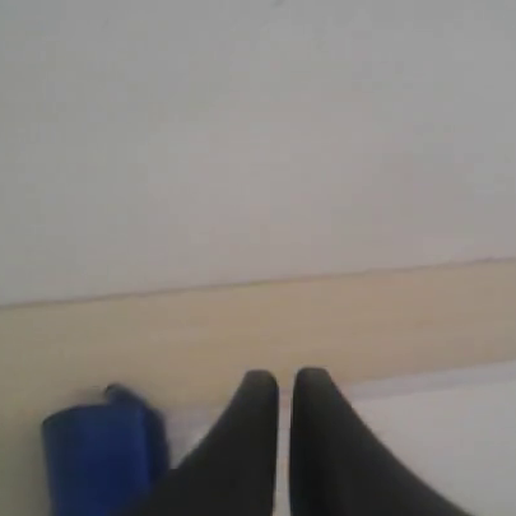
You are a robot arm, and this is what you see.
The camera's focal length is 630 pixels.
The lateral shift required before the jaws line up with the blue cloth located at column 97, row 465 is 125 millimeters to the left.
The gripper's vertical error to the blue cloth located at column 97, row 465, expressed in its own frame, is 185 millimeters down.
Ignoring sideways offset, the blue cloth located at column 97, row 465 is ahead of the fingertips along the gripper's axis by 239 millimeters.
